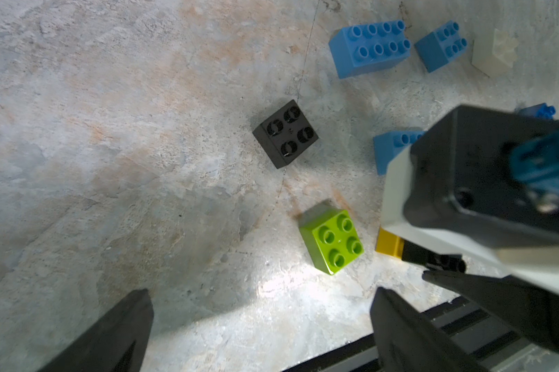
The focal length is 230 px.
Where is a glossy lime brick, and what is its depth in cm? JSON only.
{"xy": [330, 237], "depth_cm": 15.8}
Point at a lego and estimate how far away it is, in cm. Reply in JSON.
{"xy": [369, 48], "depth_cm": 19.0}
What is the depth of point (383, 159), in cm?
19.5
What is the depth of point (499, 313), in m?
0.12
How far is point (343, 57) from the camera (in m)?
0.19
